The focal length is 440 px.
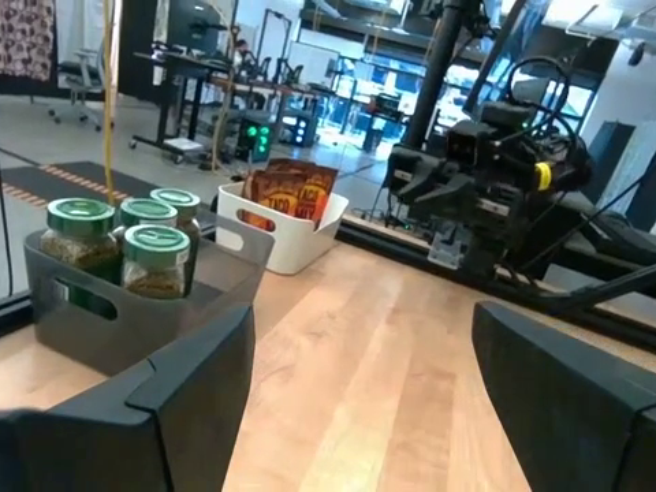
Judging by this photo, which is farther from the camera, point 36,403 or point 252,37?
point 252,37

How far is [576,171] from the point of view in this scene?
730 millimetres

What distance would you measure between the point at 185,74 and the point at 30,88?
2.082m

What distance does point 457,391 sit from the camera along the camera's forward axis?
0.432 meters

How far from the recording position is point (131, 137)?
14.706 feet

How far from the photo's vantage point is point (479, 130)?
0.546 meters

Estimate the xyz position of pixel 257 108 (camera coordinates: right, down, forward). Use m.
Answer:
(-0.821, -1.599, 5.152)

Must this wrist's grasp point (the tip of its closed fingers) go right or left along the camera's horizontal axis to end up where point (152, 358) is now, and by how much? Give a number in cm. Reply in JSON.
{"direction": "left", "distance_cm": 3.8}

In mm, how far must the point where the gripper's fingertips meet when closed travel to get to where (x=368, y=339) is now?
382

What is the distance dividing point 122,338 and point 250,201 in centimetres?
28.1

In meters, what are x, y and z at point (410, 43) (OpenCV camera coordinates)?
(0.908, -2.232, 4.888)

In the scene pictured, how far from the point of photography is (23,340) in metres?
0.336

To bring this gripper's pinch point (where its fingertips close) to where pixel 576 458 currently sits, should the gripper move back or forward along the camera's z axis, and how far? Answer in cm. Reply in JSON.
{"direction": "back", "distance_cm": 4.0}

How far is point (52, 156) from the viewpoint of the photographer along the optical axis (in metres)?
3.397

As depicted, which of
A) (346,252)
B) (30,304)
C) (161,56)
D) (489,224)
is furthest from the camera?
(161,56)

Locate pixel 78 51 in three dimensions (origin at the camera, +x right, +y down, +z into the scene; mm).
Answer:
(-2716, -2121, 4743)

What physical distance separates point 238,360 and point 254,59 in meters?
5.170

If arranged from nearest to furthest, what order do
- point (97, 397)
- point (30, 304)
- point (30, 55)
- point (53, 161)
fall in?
1. point (97, 397)
2. point (30, 304)
3. point (53, 161)
4. point (30, 55)

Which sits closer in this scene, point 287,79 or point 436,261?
point 436,261

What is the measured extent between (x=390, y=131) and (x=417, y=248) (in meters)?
4.531

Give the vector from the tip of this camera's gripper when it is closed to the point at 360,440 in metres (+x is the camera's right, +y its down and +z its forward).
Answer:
(0.016, 0.127, 0.223)

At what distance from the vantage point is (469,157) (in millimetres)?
553

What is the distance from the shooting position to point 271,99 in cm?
512.2

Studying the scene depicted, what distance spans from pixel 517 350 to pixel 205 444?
2.38 inches

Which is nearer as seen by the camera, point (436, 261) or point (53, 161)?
point (436, 261)

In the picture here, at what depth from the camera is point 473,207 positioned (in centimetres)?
53.1

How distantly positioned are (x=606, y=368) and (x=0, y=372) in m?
0.364
